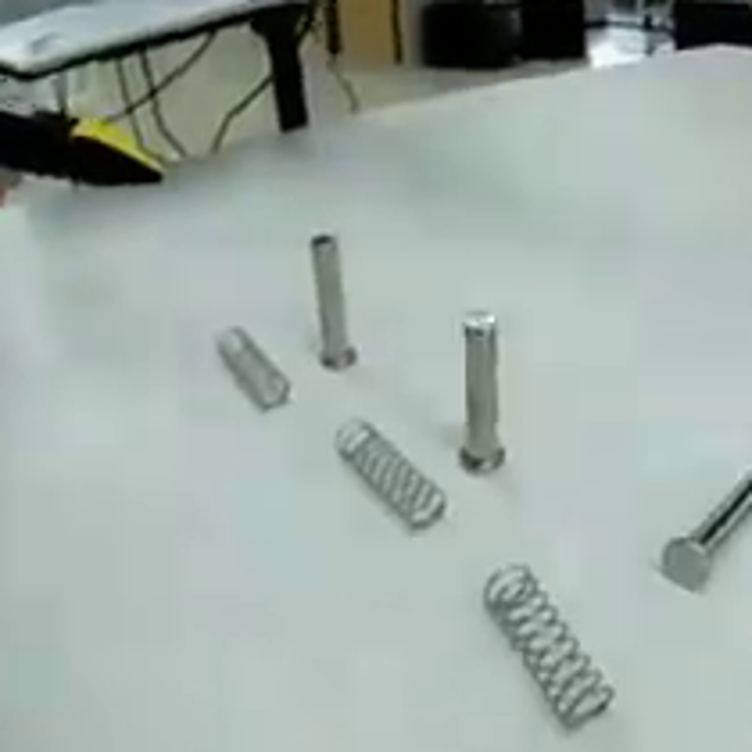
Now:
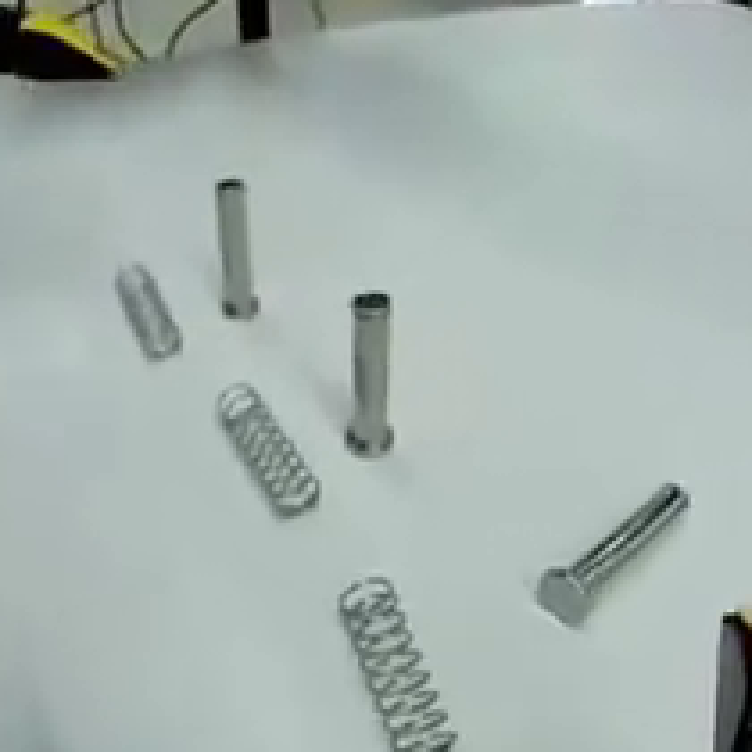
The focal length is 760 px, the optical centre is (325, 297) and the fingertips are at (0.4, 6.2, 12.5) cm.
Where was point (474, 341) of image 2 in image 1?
[561, 367]
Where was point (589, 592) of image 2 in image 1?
[709, 556]
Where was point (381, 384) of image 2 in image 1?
[491, 407]
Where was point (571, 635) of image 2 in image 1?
[693, 598]
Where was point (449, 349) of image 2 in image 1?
[542, 375]
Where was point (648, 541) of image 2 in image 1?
[750, 509]
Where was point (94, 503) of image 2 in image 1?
[228, 536]
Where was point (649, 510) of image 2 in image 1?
[745, 484]
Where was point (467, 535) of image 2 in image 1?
[587, 527]
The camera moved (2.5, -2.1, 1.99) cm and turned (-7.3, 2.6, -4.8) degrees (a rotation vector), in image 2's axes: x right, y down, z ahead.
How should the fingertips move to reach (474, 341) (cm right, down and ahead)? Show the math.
Same point in image 1: (561, 367)
Lens distortion: small
Without the rotation = (561, 367) rotated by (7.3, -2.6, 4.8) degrees = (520, 288)
Shift in y = 288 - 341 = -53 px
Pixels from centre = 288 - 297 = -9 px
Depth = (focal length * move down - pixels from centre * move ahead) / shift = (760 * (-2.1) - (-9) * 1.99) / (-53) = (-1596 - (-17.91)) / (-53) = -1578.09 / (-53) = 29.8 cm
Right of the camera = (x - centre x) * depth / focal length = (474 - 325) * 29.8 / 760 = 5.8 cm
Down from the camera = (y - centre y) * depth / focal length = (341 - 297) * 29.8 / 760 = 1.7 cm
From the fingertips = (right, down, depth) - fingertips = (5.8, 1.7, 29.8) - (0.4, 6.2, 12.5) = (5.4, -4.5, 17.3) cm
Between the fingers? no
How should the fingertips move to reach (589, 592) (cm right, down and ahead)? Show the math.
Same point in image 1: (709, 556)
Lens distortion: too large to triangulate
Depth ≈ 18.4 cm
Right of the camera ≈ 7.1 cm
Down from the camera ≈ 7.9 cm
From the fingertips = (right, down, depth) - fingertips = (7.1, 7.9, 18.4) - (0.4, 6.2, 12.5) = (6.7, 1.7, 5.9) cm
Between the fingers? no
